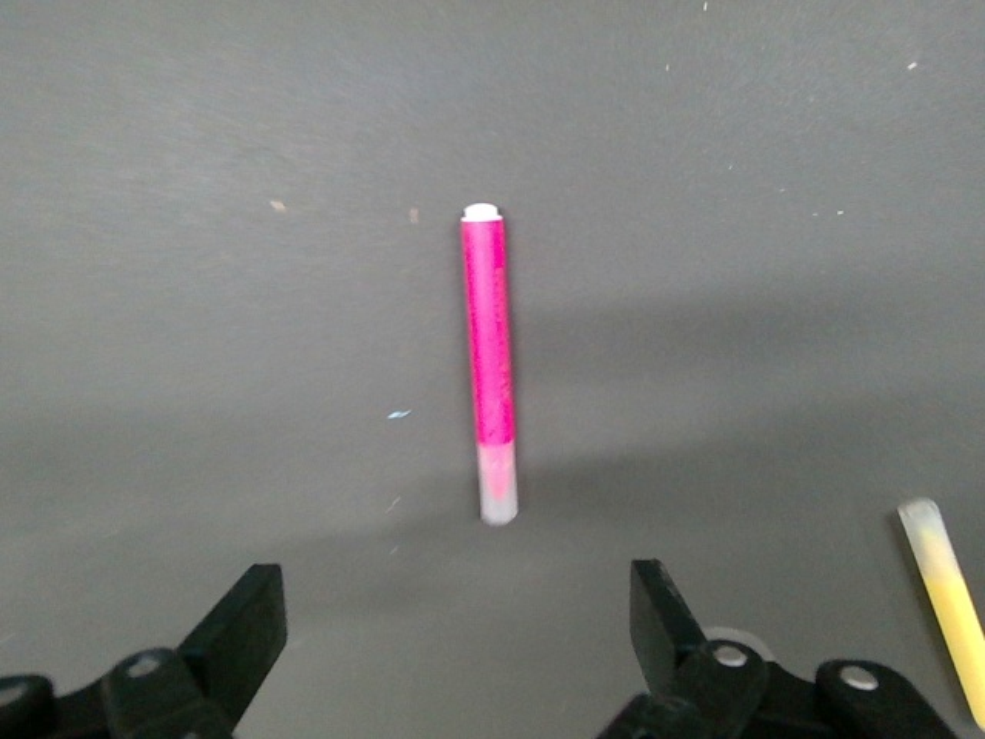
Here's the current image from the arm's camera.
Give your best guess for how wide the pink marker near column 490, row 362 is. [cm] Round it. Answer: roughly 2 cm
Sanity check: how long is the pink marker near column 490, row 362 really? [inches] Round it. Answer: roughly 5 in
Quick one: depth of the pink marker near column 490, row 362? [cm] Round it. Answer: roughly 25 cm
